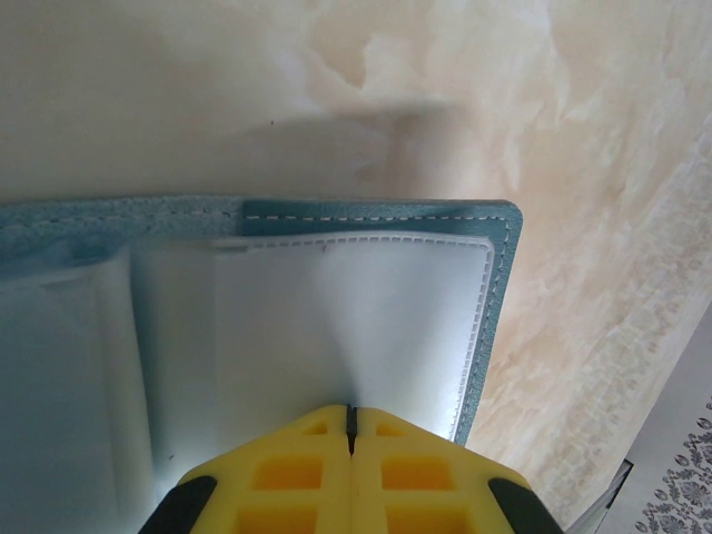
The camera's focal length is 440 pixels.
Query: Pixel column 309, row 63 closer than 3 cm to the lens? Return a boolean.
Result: false
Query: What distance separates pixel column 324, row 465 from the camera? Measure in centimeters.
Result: Estimated at 6.8 cm.
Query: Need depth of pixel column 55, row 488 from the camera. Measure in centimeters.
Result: Around 6.6 cm.
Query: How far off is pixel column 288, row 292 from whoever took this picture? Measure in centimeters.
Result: Roughly 8.3 cm from the viewpoint.
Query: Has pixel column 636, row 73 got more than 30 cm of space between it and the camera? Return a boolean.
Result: false
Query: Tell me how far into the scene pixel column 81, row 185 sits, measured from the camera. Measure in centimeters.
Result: Estimated at 6.2 cm.
